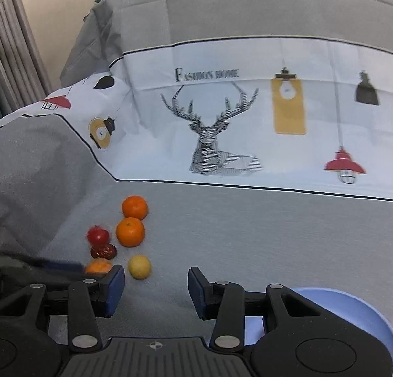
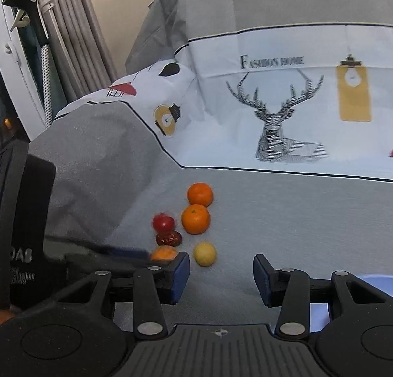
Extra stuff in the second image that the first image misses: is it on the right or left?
left
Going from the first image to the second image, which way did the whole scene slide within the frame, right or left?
right
